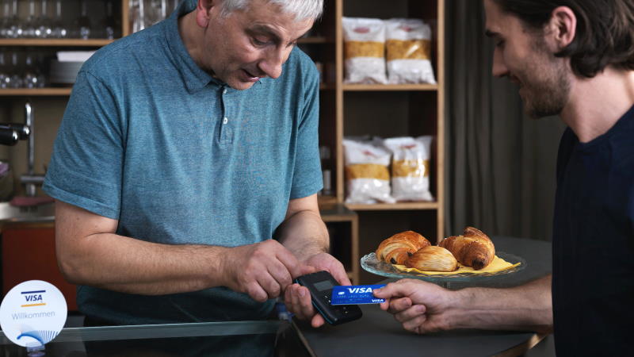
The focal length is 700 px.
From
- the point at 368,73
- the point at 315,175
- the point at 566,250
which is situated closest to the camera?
the point at 566,250

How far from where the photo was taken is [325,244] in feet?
4.99

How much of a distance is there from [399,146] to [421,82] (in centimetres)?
31

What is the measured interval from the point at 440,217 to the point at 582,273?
7.58 ft

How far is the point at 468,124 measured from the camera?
3701mm

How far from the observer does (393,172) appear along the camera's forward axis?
3.29 m

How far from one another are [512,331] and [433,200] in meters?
2.16

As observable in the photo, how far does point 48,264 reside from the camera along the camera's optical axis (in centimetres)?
285

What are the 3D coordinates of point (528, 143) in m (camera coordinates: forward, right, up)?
(3.57, 1.08, 0.18)

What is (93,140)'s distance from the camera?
1.30 metres

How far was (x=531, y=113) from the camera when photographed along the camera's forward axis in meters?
1.17

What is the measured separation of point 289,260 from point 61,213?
0.45 meters

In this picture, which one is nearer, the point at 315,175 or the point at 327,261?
the point at 327,261

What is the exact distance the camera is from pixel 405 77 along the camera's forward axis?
3248 mm

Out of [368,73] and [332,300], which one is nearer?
[332,300]

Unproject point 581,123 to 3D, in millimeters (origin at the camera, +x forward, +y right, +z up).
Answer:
(1097, 414, 86)

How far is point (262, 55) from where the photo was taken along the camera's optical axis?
4.32 ft

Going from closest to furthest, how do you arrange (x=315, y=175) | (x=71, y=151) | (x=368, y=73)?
(x=71, y=151) → (x=315, y=175) → (x=368, y=73)

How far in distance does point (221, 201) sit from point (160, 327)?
0.35 m

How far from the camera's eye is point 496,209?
3732 mm

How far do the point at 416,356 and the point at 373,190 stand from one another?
87.3 inches

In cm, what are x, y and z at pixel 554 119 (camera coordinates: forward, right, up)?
(334, 113, 28)

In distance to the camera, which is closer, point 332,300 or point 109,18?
point 332,300
